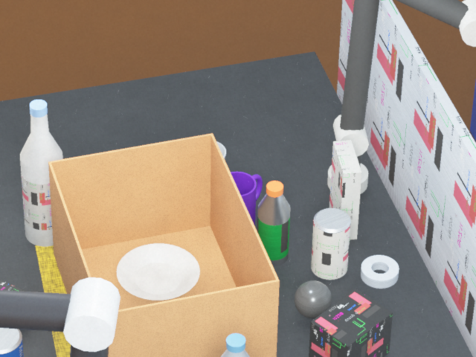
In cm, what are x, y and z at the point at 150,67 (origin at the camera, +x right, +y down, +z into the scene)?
(-23.1, -29.4, 533.9)

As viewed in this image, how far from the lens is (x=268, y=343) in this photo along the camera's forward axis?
340.7cm

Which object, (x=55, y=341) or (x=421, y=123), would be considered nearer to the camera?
(x=55, y=341)

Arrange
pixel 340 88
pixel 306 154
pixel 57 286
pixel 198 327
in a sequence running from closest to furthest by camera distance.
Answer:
pixel 198 327, pixel 57 286, pixel 306 154, pixel 340 88

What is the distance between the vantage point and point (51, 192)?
3.57 m

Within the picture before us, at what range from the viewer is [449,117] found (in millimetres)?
3596

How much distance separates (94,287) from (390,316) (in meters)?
0.63

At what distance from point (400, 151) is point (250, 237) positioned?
0.57 meters

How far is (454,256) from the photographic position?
3695 millimetres

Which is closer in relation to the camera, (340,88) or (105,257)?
(105,257)

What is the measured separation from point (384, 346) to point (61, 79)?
2.02m

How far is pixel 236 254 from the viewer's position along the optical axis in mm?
3578

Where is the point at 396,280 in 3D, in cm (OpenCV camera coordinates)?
(28.7, 18.5, 364.5)

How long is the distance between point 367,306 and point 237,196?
0.958ft

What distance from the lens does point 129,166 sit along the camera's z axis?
11.809ft

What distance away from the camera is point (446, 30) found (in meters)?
5.49

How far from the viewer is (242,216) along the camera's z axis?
11.420 ft
